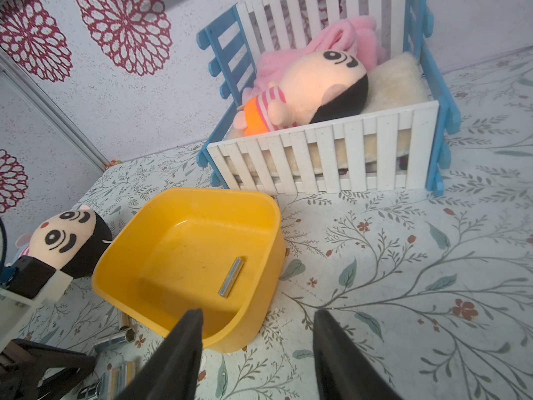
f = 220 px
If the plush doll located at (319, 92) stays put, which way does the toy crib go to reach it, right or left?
left
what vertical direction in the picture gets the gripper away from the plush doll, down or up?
down
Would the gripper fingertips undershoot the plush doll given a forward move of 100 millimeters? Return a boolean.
true
